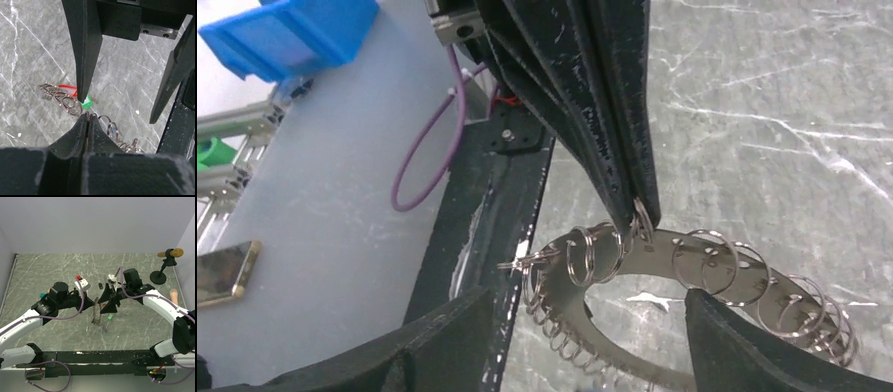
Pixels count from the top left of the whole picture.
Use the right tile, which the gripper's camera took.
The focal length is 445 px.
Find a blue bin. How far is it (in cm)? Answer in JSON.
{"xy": [285, 35], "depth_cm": 64.0}
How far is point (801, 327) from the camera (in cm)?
15.1
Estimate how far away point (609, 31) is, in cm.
11.3
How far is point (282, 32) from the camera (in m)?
0.637
